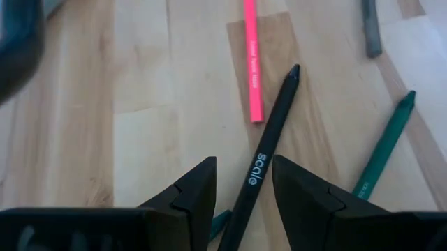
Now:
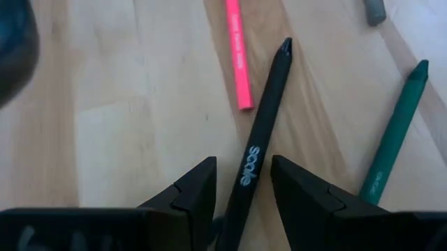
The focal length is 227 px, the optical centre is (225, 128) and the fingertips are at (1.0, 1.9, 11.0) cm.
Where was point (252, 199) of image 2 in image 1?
[257, 198]
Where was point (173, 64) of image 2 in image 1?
[197, 80]
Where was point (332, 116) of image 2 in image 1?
[330, 133]
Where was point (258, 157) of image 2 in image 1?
[265, 163]
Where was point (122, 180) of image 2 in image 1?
[150, 175]
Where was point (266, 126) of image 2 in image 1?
[273, 137]
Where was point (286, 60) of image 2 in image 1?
[293, 83]
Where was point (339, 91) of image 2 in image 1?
[337, 112]
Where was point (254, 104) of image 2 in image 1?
[264, 119]
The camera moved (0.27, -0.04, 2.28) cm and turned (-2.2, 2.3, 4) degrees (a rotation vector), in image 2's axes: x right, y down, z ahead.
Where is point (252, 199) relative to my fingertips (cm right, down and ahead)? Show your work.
Same point in image 1: (257, 198)
Lens distortion: small
Without the rotation = (257, 198) rotated by (2.2, -2.3, -4) degrees = (252, 186)
Shift in y = 186 - 199 = -13 px
Pixels from centre = 186 - 128 = 58 px
Depth = (focal length * move down - pixels from centre * move ahead) / shift = (227 * (-0.04) - 58 * 2.28) / (-13) = (-9.08 - 132.24) / (-13) = -141.32 / (-13) = 10.9 cm
Right of the camera = (x - centre x) * depth / focal length = (252 - 225) * 10.9 / 227 = 1.3 cm
Down from the camera = (y - centre y) * depth / focal length = (199 - 128) * 10.9 / 227 = 3.4 cm
From the fingertips = (right, down, depth) - fingertips = (1.3, 3.4, 10.9) - (1.0, 1.9, 11.0) = (0.3, 1.5, -0.1) cm
Is that point where the fingertips would close? maybe
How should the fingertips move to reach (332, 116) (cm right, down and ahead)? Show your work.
Same point in image 1: (330, 133)
Lens distortion: small
Without the rotation = (330, 133) rotated by (2.2, -2.3, -4) degrees = (319, 117)
Shift in x = 319 - 332 = -13 px
Pixels from centre = 319 - 225 = 94 px
Depth = (focal length * move right - pixels from centre * move ahead) / shift = (227 * 0.27 - 94 * 2.28) / (-13) = (61.29 - 214.32) / (-13) = -153.03 / (-13) = 11.8 cm
Right of the camera = (x - centre x) * depth / focal length = (332 - 225) * 11.8 / 227 = 5.6 cm
Down from the camera = (y - centre y) * depth / focal length = (116 - 128) * 11.8 / 227 = -0.6 cm
From the fingertips = (right, down, depth) - fingertips = (5.6, -0.6, 11.8) - (1.0, 1.9, 11.0) = (4.6, -2.5, 0.8) cm
Is that point where the fingertips would close? no
